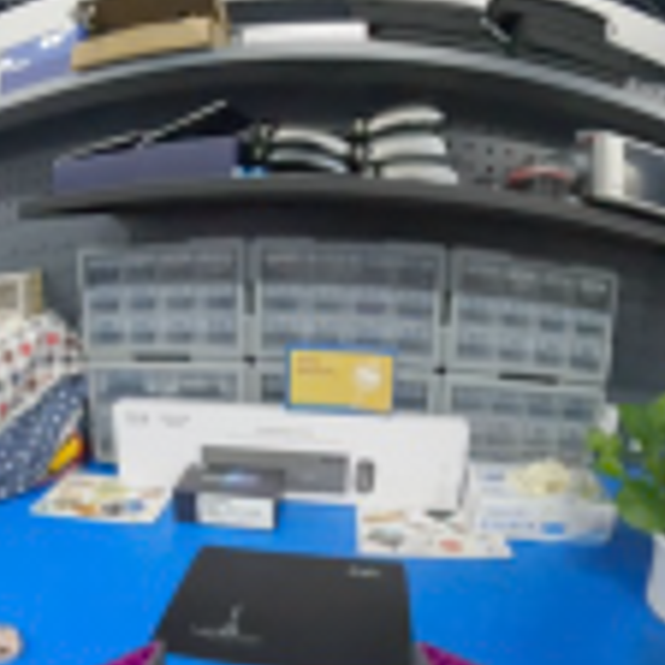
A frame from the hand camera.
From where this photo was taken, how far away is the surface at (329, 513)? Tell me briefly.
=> 73 centimetres, roughly.
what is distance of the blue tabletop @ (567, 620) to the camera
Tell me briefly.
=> The depth is 48 centimetres.
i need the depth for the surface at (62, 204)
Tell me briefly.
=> 63 centimetres, roughly.
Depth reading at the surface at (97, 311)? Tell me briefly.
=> Approximately 80 centimetres.
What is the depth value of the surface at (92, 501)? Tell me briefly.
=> Close to 71 centimetres.
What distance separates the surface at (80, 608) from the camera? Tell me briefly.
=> The surface at (80, 608) sits about 46 centimetres away.
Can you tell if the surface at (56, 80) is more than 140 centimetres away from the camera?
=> nope
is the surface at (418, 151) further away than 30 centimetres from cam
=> yep
